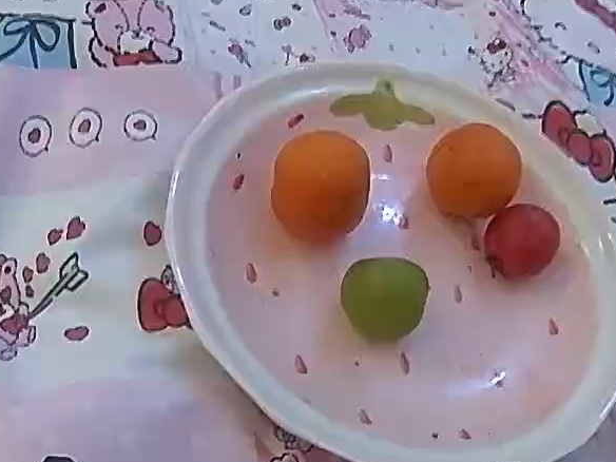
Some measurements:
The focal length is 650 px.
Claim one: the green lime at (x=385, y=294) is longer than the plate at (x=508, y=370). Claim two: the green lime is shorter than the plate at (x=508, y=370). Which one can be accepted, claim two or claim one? claim two
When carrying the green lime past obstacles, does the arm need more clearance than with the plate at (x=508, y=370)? no
